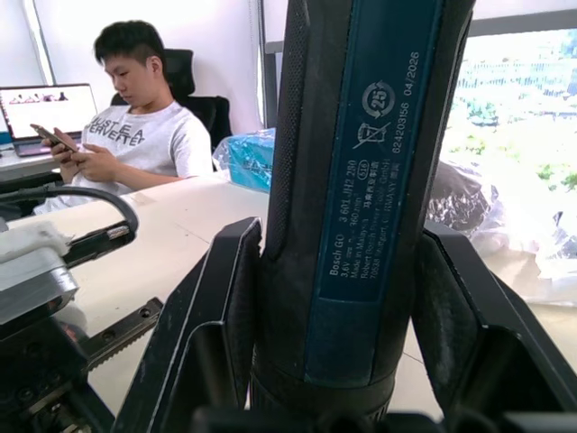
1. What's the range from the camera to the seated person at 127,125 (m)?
1.085 metres
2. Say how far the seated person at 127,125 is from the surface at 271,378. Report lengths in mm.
1157 millimetres
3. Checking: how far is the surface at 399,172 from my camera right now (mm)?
66 millimetres
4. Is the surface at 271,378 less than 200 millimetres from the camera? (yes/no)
Yes
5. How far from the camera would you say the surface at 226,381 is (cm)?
6.3 centimetres
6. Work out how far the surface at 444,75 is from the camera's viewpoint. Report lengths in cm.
6.2 centimetres
